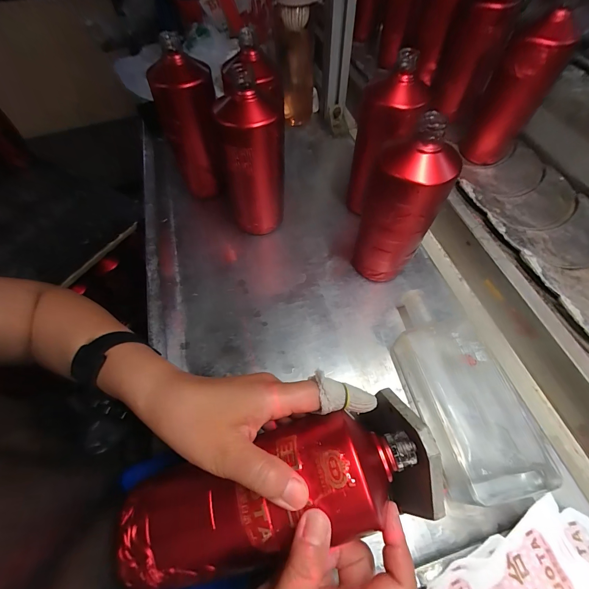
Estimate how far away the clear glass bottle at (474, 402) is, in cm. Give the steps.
Edges: (428, 322), (507, 502)
Actual size ≈ 22.2 cm
Size in the image = √((507 - 428)² + (502 - 322)²) = 197 px
Focal length ≈ 300 px
Depth = focal length · actual size / size in the image = 300 · 22.2 / 197 = 33.8 cm
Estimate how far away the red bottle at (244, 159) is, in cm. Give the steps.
Edges: (236, 63), (269, 233)
Actual size ≈ 24.1 cm
Size in the image = √((269 - 236)² + (233 - 63)²) = 173 px
Depth = focal length · actual size / size in the image = 300 · 24.1 / 173 = 41.8 cm
